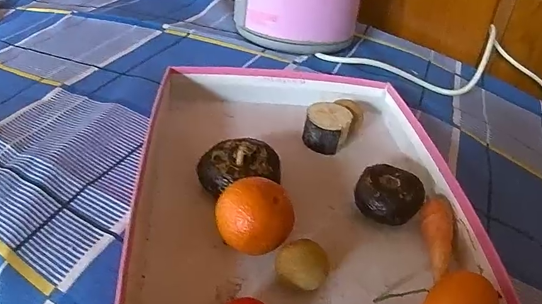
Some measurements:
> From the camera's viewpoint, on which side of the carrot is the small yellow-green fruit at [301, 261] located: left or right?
left
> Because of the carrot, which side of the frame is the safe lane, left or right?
left
